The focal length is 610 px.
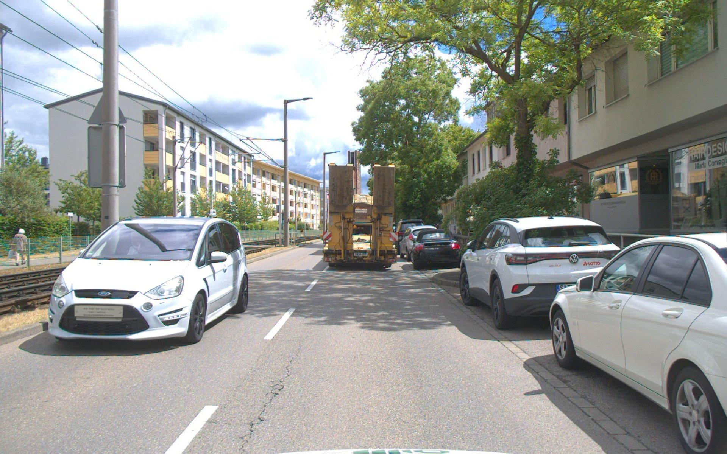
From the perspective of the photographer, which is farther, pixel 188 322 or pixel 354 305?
pixel 354 305

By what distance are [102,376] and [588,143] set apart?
17.9 m

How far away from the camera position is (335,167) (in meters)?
20.4

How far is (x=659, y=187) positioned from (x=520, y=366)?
17.8 meters

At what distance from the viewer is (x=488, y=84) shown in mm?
20298

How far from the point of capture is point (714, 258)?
4.21 meters

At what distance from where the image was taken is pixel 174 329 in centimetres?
744

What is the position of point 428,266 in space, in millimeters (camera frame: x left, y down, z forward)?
(-2207, 1521, 22687)

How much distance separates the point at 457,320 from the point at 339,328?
2082 mm

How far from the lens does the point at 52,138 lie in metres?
64.2

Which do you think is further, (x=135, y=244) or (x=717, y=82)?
(x=717, y=82)

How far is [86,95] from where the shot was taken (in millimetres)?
63993

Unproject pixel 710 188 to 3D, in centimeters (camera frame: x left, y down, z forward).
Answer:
(-916, -89, 1639)

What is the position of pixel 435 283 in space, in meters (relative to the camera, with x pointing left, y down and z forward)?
(-1.75, 1.53, 16.15)

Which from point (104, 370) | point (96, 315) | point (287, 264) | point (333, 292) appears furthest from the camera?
point (287, 264)

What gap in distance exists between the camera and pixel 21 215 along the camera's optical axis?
31967 millimetres

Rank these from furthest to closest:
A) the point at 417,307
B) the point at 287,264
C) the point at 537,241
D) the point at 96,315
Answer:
the point at 287,264, the point at 417,307, the point at 537,241, the point at 96,315

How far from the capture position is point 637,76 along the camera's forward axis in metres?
16.9

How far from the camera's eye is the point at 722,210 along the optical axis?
1737 centimetres

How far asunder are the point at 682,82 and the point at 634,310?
38.3ft

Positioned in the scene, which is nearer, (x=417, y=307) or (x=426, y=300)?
(x=417, y=307)

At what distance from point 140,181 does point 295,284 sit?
5325cm

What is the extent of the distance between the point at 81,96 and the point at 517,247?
65084 millimetres
